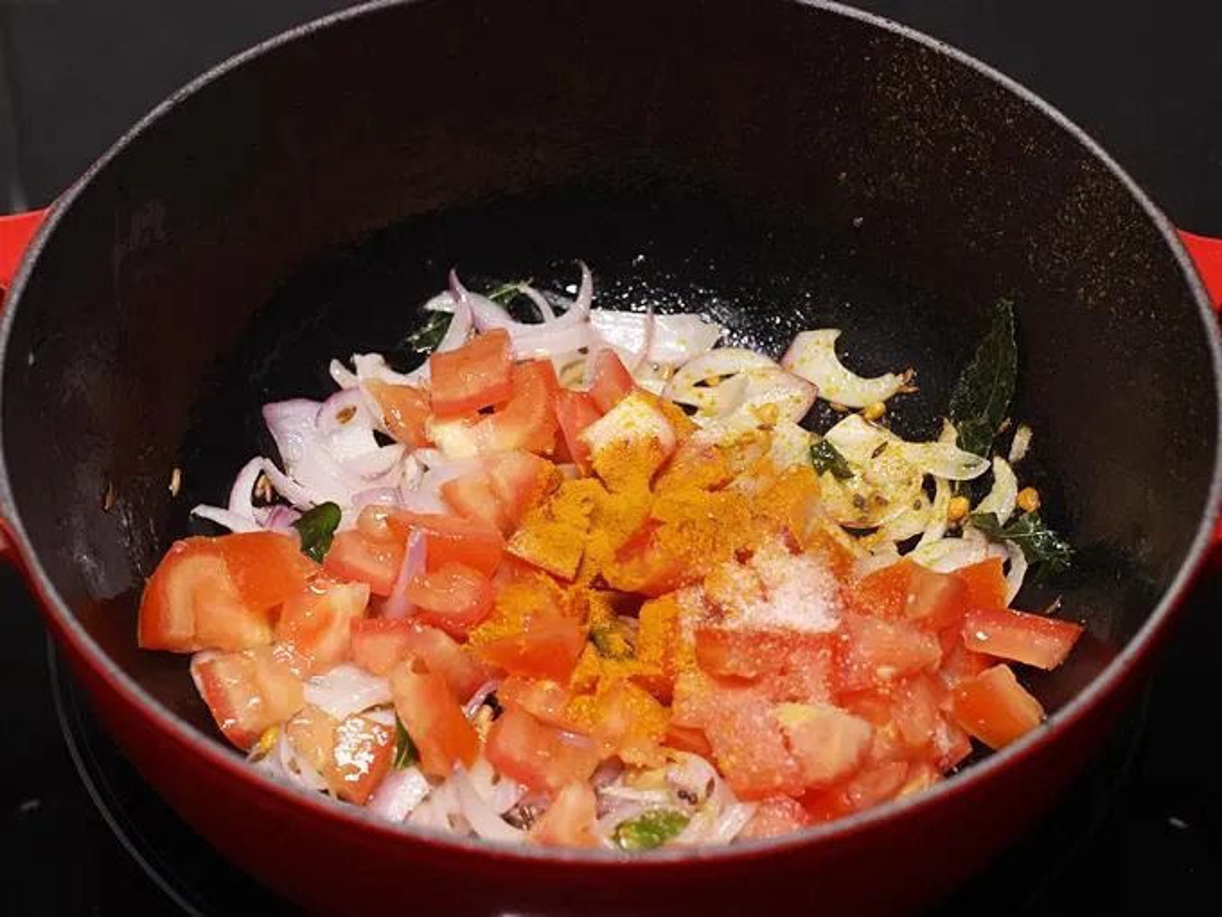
the sliced onion near (x=834, y=373) - width: 1.5 cm.
the chopped tomato near (x=198, y=603) width across: 2.7 cm.
real distance the sliced onion near (x=834, y=373) to the curry leaf near (x=987, y=385): 3.8 cm.
the sliced onion near (x=834, y=373) camera range: 52.6 cm.
the red onion slice near (x=405, y=578) depth: 46.7 cm.
